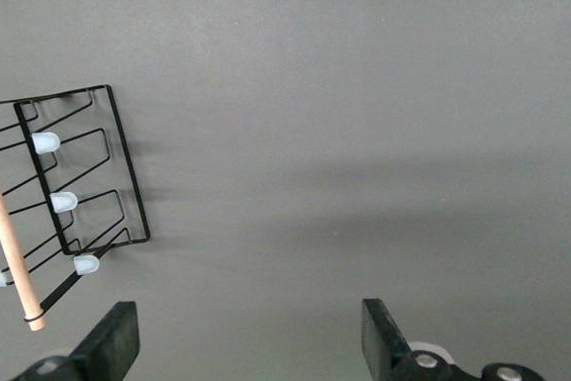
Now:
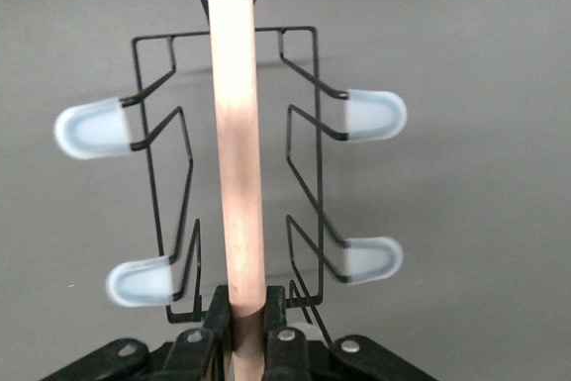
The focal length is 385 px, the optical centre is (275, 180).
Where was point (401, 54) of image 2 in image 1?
[335, 38]
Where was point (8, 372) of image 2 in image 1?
hidden
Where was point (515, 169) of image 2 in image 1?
[428, 147]
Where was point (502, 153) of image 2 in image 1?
[418, 131]
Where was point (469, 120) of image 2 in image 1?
[391, 99]
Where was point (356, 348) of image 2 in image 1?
on the gripper
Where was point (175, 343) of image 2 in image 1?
on the gripper
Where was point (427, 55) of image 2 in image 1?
[357, 41]
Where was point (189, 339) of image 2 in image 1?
on the gripper
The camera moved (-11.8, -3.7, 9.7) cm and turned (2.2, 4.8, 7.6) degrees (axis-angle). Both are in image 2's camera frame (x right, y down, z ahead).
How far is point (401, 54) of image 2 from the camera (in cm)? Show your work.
In image 1: (335, 38)
Lens distortion: small
Corrected for the turn = (335, 38) rotated by (-2.2, -4.8, -7.6) degrees = (284, 51)
Shift in x = 284 - 401 = -117 px
Pixels from centre = 284 - 275 = 9 px
Depth = (focal length * move right - pixels from centre * move ahead) / shift = (385 * (-11.8) - 9 * 9.7) / (-117) = (-4543 - 87.3) / (-117) = -4630.3 / (-117) = 39.6 cm
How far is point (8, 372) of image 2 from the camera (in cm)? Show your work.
In image 1: hidden, so can't triangulate
Depth by eye ~ 43.5 cm
